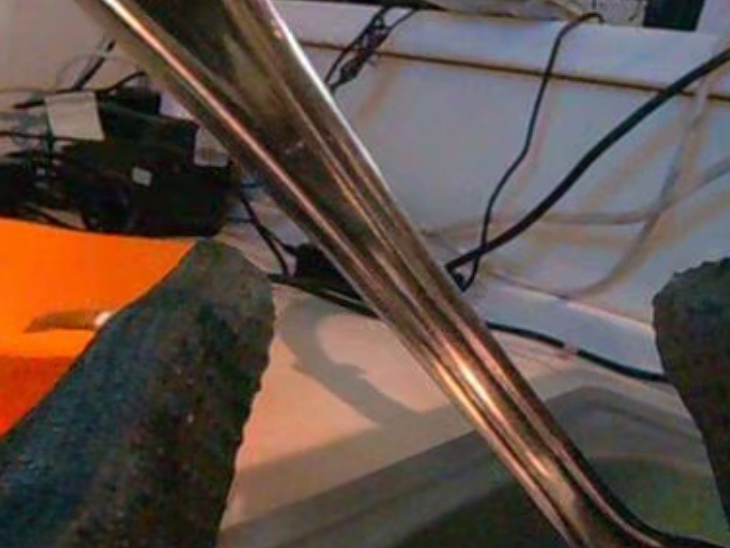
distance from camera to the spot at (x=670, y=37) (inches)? ~19 inches
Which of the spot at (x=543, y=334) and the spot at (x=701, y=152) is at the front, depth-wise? the spot at (x=701, y=152)
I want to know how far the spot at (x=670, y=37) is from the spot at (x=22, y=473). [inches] ~20 inches
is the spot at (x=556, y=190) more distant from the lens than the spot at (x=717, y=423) yes
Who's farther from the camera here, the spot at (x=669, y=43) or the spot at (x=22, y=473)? the spot at (x=669, y=43)
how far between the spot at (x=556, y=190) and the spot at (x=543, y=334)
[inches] ~5 inches
